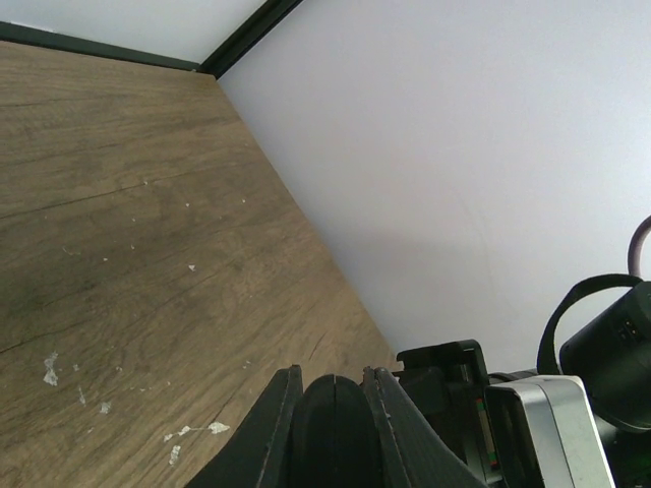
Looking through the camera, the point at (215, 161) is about 56.8 cm away.
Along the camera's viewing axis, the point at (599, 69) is 57.5 cm out.
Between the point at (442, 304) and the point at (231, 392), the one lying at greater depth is the point at (442, 304).
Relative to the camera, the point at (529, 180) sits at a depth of 64.6 cm.
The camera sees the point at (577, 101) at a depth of 59.4 cm.
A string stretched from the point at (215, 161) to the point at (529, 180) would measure 49.6 cm.
